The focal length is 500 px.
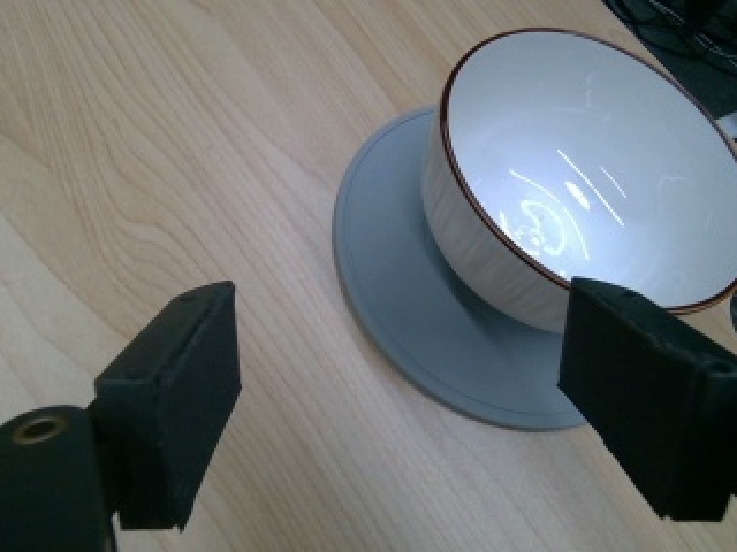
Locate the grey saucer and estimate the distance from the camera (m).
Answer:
(415, 311), 0.199 m

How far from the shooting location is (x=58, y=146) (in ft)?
0.641

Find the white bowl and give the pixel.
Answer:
(586,173)

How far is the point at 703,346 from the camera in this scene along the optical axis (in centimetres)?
7.2

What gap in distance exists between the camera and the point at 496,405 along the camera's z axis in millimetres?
191

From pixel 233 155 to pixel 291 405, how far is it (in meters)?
0.109

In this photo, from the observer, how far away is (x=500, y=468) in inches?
7.34

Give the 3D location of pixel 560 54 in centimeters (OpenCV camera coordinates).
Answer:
(7.3, -8.4, 19.0)

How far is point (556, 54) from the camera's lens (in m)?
0.190

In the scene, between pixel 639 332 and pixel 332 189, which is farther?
pixel 332 189

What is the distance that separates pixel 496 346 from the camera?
0.660 feet

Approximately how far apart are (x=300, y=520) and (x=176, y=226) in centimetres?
11.7

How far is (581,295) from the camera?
0.303 feet

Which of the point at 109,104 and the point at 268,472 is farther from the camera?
the point at 109,104

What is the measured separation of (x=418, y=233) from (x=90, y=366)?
133mm

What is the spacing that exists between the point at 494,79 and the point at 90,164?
159mm

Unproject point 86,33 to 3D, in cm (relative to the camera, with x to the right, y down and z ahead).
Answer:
(-12.6, -10.9, 22.1)

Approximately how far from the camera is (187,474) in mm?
73
